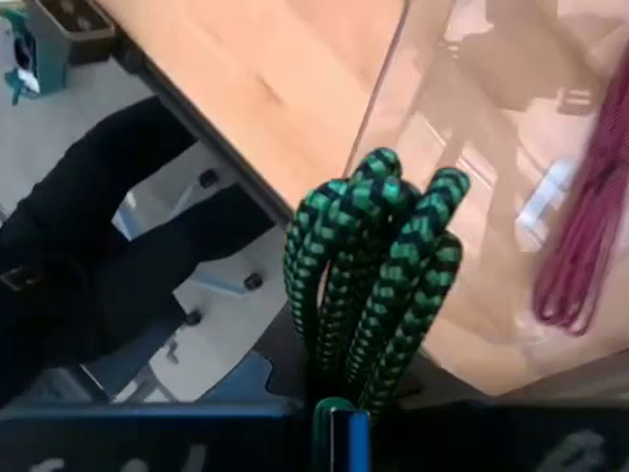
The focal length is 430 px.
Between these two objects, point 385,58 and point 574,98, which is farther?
point 385,58

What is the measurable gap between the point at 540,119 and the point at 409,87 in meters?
0.075

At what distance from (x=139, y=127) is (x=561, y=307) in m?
0.847

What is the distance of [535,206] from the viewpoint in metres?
0.267

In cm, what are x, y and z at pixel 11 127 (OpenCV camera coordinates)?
(-124.5, -44.5, 164.2)

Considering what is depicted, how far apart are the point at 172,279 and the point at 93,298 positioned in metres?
0.149

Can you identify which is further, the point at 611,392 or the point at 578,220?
the point at 611,392

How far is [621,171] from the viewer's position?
0.760ft

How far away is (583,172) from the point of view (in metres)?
0.247

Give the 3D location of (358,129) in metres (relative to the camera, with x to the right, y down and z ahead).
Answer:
(0.028, -0.071, 0.286)

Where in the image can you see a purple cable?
[599,197]

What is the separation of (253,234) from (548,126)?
2.425ft

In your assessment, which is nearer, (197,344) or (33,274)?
(33,274)

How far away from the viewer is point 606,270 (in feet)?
0.838

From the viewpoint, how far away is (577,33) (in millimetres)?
224

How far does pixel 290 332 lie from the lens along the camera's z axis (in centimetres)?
8.1

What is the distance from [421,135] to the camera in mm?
273

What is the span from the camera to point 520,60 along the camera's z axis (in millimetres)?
237
